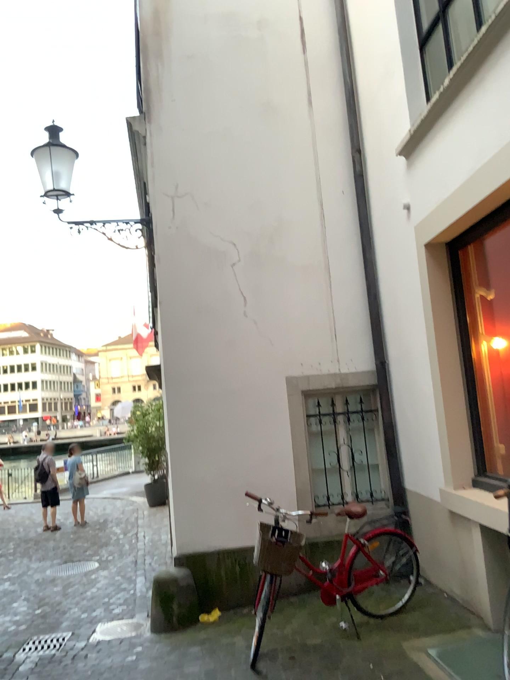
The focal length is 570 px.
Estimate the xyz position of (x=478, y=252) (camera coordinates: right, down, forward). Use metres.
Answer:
(1.77, -0.63, 4.48)

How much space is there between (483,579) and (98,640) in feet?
9.71

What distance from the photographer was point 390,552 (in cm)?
445

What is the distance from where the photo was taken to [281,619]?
4.42 metres

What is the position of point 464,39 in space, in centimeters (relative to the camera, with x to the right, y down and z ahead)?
(153, -213, 413)

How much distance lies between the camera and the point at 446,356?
14.7ft

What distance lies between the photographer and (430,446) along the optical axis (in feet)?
15.3

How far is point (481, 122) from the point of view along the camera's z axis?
344cm

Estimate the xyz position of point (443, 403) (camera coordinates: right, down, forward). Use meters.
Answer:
(1.49, 0.56, 4.47)

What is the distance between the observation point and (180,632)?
449 cm

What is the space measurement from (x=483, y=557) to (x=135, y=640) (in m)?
2.70

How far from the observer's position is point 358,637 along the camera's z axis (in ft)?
13.0

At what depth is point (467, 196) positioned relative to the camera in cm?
370

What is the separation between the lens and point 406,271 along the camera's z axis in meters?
4.84
